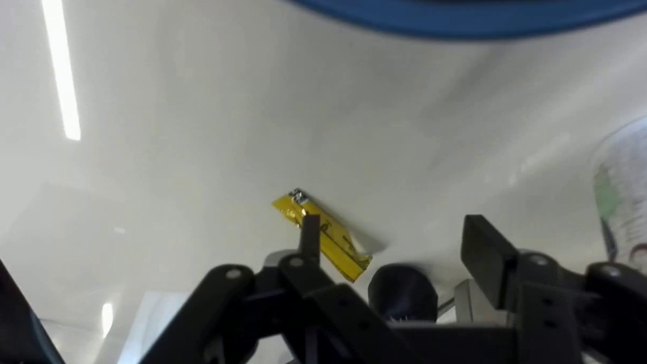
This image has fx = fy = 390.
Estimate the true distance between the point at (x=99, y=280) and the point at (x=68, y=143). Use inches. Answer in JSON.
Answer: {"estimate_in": 9.9}
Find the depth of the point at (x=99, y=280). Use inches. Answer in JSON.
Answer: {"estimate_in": 17.3}
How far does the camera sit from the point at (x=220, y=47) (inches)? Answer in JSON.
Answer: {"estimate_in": 7.0}
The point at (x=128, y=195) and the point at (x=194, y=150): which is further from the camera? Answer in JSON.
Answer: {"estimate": "point at (x=128, y=195)"}
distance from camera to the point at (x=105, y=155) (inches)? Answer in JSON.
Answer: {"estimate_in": 10.0}
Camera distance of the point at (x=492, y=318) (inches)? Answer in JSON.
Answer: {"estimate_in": 13.0}
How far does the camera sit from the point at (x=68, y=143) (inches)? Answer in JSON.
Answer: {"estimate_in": 9.7}
